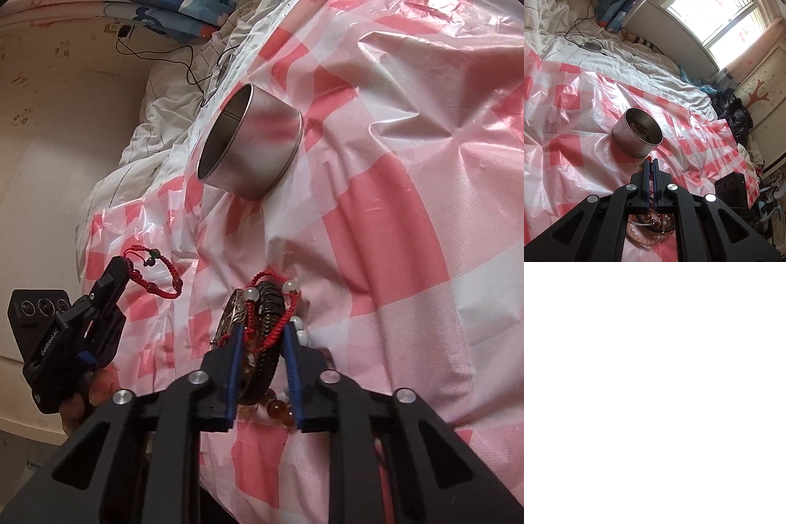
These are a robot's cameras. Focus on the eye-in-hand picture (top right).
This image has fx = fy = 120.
**Estimate how far from the lens the round charger near (592, 46) is. Report lengths in mm.**
roughly 407 mm

**Estimate how far from the lens the red-and-white checked plastic sheet near (549, 120) is. Report lengths in mm.**
roughly 149 mm

**Estimate how far from the lens the point at (573, 76) is. Report lengths in mm.**
roughly 219 mm

**Estimate how far from the lens the point at (691, 100) is. Report lengths in mm.**
roughly 845 mm

**Estimate how far from the lens the point at (612, 184) is. Report lengths in mm.**
roughly 175 mm

**Estimate how far from the lens the point at (732, 113) is. Report lengths in mm.**
roughly 978 mm

